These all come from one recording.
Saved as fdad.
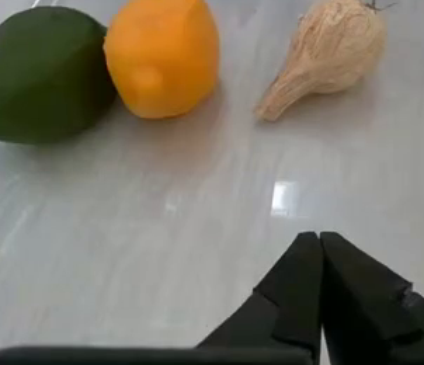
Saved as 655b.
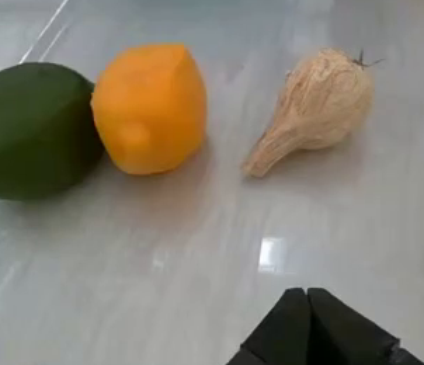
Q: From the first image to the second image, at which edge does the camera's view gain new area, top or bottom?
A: top
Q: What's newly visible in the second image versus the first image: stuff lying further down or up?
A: up
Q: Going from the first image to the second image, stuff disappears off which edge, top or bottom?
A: bottom
